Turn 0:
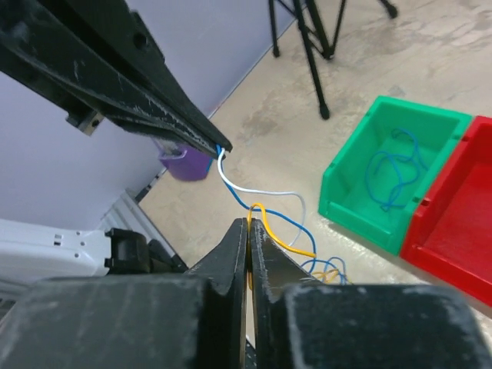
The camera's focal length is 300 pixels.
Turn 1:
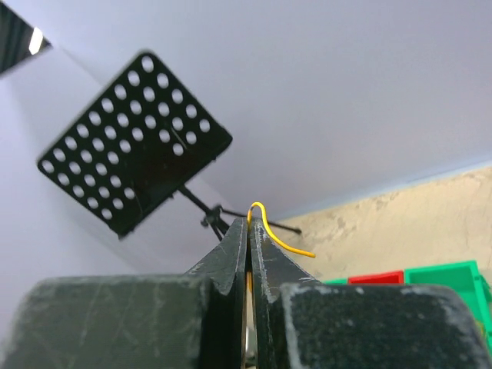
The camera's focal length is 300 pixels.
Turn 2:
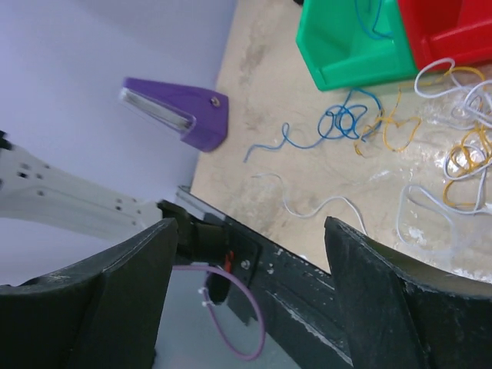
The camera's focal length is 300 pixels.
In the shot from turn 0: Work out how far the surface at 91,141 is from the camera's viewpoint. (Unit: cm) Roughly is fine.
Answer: about 63 centimeters
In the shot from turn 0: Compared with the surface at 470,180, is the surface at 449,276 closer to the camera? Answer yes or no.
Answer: yes
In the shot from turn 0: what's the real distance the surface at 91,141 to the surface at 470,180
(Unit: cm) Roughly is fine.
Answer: about 67 centimeters
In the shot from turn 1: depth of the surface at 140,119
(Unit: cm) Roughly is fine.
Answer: about 67 centimeters
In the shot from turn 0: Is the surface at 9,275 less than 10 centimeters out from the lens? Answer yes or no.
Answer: no
